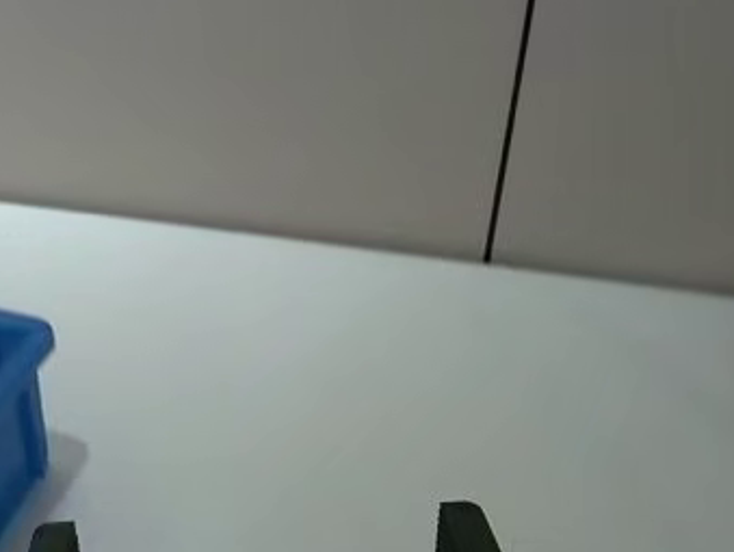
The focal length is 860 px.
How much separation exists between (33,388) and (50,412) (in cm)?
7.1

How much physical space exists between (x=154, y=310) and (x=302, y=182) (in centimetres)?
13.3

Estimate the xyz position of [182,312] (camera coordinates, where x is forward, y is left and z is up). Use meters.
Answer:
(0.484, 0.107, -0.021)

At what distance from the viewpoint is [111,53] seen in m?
0.531

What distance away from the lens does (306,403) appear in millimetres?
425

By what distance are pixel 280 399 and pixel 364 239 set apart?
0.168m

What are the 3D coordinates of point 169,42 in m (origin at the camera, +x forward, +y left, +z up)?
(0.524, 0.123, 0.145)

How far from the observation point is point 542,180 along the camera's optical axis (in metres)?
0.526

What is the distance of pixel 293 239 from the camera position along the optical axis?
0.572 meters

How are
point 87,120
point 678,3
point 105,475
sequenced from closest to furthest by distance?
point 105,475 → point 678,3 → point 87,120

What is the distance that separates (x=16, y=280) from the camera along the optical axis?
49.9 cm

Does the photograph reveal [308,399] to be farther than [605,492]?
Yes

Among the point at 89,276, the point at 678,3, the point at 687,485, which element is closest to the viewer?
the point at 687,485

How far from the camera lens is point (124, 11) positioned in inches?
20.41

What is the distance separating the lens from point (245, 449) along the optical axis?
39.3 cm

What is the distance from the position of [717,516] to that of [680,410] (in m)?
0.071

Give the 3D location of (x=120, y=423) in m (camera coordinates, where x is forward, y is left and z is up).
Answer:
(0.398, 0.119, -0.071)

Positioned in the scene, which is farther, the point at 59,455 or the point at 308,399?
the point at 308,399

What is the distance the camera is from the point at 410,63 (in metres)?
0.507

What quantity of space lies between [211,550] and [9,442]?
0.307 feet

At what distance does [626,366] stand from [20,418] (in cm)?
30.8

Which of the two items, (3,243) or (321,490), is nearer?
(321,490)

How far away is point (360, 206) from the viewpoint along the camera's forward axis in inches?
21.85
